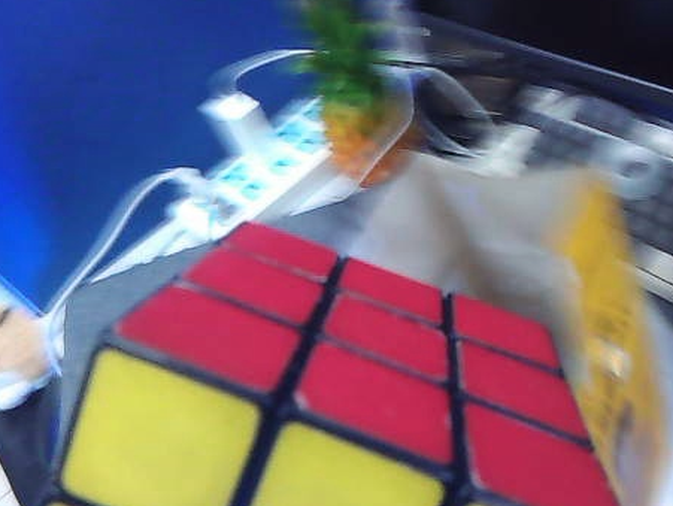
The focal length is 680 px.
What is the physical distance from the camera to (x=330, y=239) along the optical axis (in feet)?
2.23

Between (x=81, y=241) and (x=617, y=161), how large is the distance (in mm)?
532

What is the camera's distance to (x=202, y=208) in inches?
28.69

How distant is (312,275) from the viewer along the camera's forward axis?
104 millimetres

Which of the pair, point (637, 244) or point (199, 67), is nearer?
point (637, 244)

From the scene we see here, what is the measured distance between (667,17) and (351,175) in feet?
1.17

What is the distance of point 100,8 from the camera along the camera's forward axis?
631mm

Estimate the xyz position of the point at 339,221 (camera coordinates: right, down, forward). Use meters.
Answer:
(0.003, -0.032, 0.691)

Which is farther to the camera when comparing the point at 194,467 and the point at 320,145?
the point at 320,145

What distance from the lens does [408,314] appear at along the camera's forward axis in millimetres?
102

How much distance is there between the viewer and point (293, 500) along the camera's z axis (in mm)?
72

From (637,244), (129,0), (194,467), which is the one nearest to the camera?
(194,467)

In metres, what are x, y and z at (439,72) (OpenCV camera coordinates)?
(0.102, -0.179, 0.672)

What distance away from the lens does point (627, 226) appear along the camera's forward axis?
55.7 cm

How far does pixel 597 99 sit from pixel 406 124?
184 mm

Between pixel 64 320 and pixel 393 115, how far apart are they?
0.38 m

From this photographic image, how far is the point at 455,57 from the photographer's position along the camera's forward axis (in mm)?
668
